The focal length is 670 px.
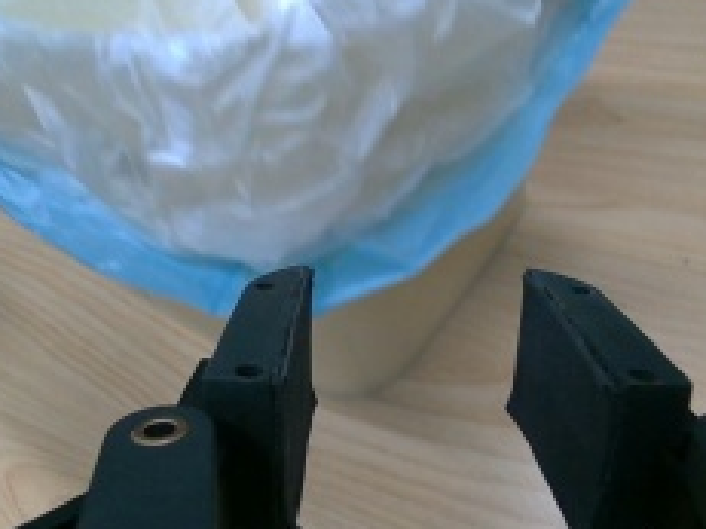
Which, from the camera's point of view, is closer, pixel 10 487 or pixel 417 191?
pixel 417 191

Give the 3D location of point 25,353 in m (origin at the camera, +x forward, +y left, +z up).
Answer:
(0.312, 0.154, -0.042)

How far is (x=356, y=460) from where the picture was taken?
0.751 ft

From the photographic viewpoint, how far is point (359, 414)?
242 mm

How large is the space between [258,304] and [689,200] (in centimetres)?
24.6

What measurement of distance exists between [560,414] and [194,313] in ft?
0.742

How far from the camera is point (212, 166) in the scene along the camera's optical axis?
15.1cm

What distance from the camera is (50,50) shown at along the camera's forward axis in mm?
172

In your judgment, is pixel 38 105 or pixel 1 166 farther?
pixel 1 166

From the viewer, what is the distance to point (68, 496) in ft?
0.810

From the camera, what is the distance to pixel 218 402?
0.073 meters

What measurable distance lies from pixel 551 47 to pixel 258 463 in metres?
0.173

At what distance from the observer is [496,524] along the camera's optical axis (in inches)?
7.93

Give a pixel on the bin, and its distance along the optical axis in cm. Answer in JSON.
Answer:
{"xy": [386, 325], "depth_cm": 23.2}

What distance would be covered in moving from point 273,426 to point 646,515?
0.144 ft

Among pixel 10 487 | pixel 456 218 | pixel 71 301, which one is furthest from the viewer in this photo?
pixel 71 301

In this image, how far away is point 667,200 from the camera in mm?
283

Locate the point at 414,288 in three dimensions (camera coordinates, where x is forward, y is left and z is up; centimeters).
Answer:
(23.6, -2.2, -0.9)
